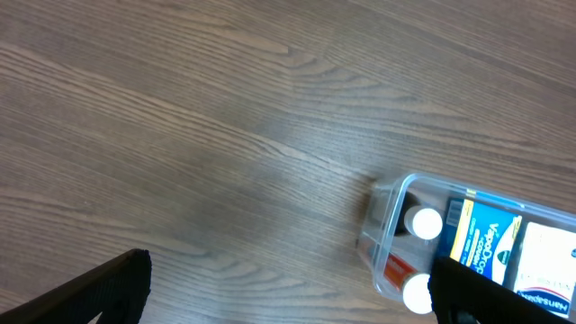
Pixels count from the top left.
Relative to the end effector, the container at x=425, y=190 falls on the right.
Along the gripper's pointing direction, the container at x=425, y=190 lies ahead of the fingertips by 271mm.
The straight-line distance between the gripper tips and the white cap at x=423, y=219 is 222mm.
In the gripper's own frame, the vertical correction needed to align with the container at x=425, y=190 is 137mm down.
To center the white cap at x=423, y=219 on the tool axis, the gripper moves 128mm to the right and 97mm down.
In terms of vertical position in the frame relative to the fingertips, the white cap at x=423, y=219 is further up.
